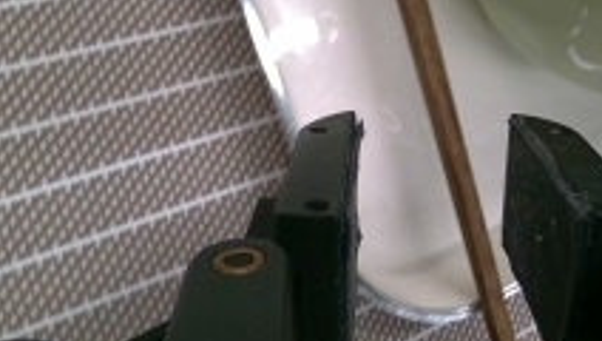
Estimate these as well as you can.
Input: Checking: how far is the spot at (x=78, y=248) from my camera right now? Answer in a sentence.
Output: The spot at (x=78, y=248) lies at roughly 13.1 cm from the camera.
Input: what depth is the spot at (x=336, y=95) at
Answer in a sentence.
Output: The spot at (x=336, y=95) appears at a camera distance of 14.5 cm.
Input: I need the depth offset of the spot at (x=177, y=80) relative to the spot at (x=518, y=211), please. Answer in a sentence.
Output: The spot at (x=177, y=80) is more remote from the camera than the spot at (x=518, y=211) by 4.5 cm.
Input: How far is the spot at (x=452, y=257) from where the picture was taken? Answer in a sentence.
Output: The spot at (x=452, y=257) lies at roughly 15.6 cm from the camera.
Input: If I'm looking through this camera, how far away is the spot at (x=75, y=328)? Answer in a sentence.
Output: The spot at (x=75, y=328) sits 13.0 cm from the camera.
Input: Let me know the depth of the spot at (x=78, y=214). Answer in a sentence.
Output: Seen from the camera, the spot at (x=78, y=214) lies at a depth of 13.2 cm.
